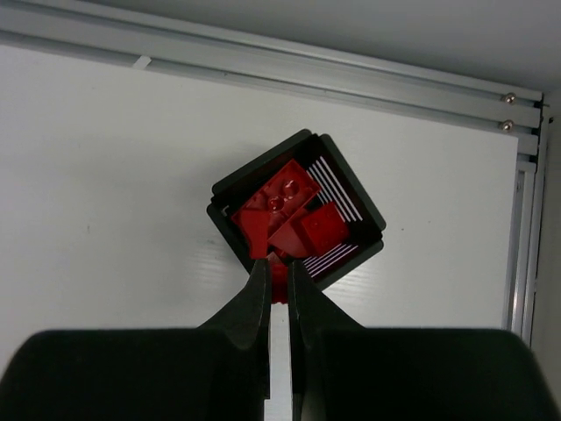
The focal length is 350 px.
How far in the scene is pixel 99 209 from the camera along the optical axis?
0.290m

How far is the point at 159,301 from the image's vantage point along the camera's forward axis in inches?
11.51

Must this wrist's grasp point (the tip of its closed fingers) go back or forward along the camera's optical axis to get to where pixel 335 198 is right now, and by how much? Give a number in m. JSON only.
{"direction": "forward", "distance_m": 0.100}

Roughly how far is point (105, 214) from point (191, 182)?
3.00 inches

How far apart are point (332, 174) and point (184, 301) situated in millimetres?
169

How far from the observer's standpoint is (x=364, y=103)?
340 millimetres

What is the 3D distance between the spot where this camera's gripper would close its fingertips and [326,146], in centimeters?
8.9

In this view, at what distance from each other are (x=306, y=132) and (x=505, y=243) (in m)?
0.253

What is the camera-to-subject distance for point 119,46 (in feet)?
1.014

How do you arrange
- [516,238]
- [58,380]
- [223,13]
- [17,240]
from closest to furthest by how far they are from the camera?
[58,380], [17,240], [223,13], [516,238]

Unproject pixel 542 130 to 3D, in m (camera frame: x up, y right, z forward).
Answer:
(0.090, 0.273, 0.365)

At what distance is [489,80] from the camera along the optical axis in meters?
0.366

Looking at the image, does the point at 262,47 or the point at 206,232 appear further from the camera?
the point at 262,47

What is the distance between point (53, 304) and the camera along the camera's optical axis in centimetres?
28.2

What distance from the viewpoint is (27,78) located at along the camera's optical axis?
288mm

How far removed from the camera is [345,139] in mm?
320

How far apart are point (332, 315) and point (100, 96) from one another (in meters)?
0.299

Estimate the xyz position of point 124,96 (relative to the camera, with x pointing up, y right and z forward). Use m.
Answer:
(0.103, -0.141, 0.297)

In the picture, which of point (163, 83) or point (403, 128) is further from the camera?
point (403, 128)

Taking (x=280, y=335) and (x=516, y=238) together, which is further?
(x=516, y=238)

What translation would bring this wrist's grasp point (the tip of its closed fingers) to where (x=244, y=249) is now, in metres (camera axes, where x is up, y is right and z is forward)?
(0.001, -0.022, 0.053)

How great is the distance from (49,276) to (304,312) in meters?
0.281

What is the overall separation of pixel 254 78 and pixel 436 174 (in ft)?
0.640

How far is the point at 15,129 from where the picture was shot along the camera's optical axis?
0.285m

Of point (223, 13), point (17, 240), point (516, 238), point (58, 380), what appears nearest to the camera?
point (58, 380)

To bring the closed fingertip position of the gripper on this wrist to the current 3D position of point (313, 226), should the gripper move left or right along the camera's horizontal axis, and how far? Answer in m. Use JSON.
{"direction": "right", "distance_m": 0.022}

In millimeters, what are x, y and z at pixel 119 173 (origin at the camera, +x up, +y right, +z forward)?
(35, -143, 293)
